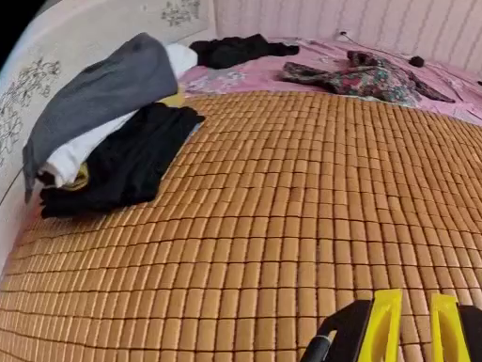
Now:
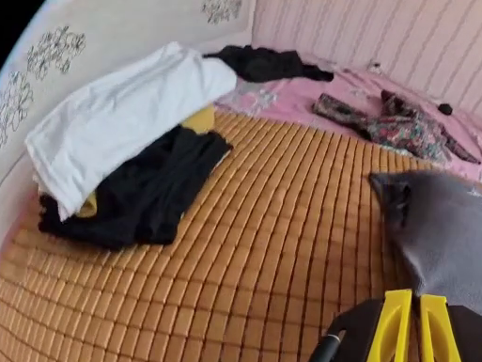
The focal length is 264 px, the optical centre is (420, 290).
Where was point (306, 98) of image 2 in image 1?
[273, 70]
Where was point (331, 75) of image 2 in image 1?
[296, 49]
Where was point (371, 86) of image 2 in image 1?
[338, 51]
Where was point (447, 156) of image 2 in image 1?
[417, 97]
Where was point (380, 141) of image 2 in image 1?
[345, 91]
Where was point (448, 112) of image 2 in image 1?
[420, 64]
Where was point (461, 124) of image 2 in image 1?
[435, 73]
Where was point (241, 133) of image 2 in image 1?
[212, 107]
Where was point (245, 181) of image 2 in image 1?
[217, 140]
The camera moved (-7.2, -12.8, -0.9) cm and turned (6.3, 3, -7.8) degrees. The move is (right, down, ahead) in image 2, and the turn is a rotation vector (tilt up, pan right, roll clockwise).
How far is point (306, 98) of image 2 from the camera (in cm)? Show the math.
Match in image 1: (273, 70)
Lens distortion: too large to triangulate
Depth ≈ 87.4 cm
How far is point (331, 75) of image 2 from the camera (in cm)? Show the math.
Match in image 1: (296, 49)
Lens distortion: too large to triangulate
Depth ≈ 109.2 cm
